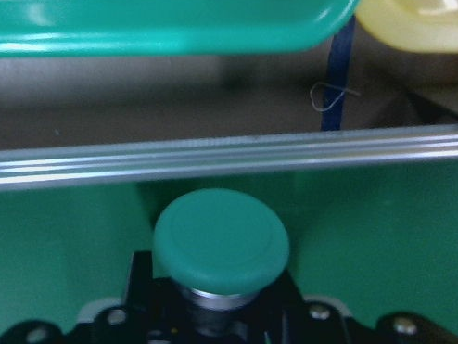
**Width across the green-capped push-button, please. [inches]**
Somewhere near 1.7 inches.

**Where along the depth axis is the green-capped push-button, counting from the camera (inches)?**
Approximately 5.3 inches.

